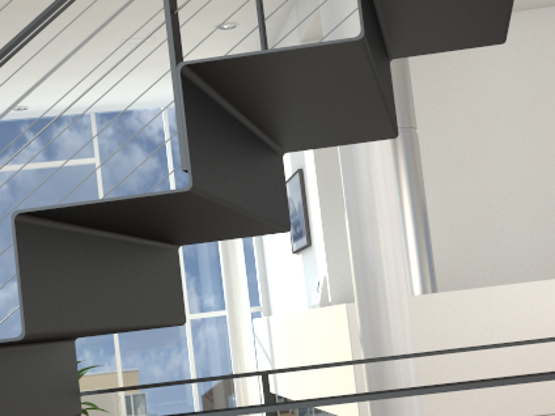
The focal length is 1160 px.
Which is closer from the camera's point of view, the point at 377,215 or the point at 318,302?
the point at 377,215

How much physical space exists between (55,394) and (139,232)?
1.58ft

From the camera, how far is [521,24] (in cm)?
572

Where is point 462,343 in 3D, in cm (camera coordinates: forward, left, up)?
(379, -61, -45)

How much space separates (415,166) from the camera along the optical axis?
16.1ft

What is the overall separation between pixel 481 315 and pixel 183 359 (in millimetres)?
4520

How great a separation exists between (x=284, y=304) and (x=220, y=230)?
5.21 metres

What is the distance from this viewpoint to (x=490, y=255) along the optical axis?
565cm

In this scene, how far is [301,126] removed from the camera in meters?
2.13

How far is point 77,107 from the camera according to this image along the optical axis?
7.93 metres

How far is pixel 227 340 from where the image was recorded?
813 cm

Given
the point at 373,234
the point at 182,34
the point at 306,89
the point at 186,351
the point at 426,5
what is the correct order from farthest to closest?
1. the point at 186,351
2. the point at 182,34
3. the point at 373,234
4. the point at 426,5
5. the point at 306,89

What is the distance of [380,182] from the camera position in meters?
3.09

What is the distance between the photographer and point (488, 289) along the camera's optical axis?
382cm

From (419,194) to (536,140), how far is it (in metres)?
1.04

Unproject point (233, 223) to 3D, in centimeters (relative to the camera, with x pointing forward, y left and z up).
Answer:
(207, 8, -3)

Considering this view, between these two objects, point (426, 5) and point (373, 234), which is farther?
point (373, 234)

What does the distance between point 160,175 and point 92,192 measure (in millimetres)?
483

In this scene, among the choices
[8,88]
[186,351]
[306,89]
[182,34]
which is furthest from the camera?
[186,351]

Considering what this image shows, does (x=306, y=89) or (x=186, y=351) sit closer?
(x=306, y=89)

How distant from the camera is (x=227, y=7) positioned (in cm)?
585

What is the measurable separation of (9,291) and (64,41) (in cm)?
241

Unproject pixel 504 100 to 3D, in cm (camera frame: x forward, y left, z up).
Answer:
(570, -112, 53)
